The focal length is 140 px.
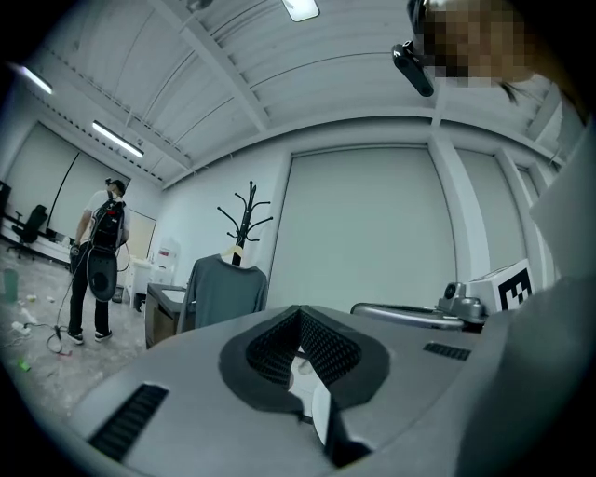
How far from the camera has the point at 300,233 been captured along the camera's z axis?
4.478 ft

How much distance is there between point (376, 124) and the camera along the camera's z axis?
3.816ft

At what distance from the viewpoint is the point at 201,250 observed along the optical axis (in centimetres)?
162.1

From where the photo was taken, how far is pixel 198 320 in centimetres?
69.5

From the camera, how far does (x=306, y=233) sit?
4.394 feet

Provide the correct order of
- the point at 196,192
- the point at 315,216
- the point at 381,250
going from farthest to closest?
1. the point at 196,192
2. the point at 315,216
3. the point at 381,250

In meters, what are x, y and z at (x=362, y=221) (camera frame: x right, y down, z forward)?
(0.566, -0.157, 1.176)

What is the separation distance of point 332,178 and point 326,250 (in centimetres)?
77.8

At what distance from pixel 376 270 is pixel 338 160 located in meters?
1.233

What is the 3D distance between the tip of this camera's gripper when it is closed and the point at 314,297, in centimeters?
112.9

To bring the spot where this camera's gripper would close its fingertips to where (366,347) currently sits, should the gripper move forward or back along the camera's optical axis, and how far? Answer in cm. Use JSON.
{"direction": "back", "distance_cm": 5.6}

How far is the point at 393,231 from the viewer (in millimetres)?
1052

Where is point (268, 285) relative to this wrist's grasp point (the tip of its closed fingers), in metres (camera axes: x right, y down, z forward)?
(-0.302, 0.401, 1.203)

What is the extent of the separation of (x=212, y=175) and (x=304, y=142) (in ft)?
5.605

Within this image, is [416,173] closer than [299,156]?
Yes

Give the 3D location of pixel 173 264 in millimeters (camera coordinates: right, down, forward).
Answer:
(-1955, 394, 1752)

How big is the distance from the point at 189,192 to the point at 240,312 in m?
2.846

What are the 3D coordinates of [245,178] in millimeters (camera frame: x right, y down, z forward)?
(-698, -792, 1688)

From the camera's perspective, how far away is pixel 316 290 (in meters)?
1.153

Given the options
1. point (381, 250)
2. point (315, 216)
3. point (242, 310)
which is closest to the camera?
point (242, 310)

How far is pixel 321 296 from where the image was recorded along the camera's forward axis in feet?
3.678

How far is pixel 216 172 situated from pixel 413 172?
2816 mm

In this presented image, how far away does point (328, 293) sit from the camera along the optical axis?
1.111 meters

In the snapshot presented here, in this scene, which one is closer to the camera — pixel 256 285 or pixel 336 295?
pixel 256 285

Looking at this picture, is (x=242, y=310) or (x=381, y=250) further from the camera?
(x=381, y=250)

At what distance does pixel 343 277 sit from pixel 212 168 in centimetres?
282.2

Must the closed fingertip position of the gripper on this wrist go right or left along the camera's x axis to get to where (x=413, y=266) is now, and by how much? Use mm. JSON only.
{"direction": "right", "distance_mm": 893}
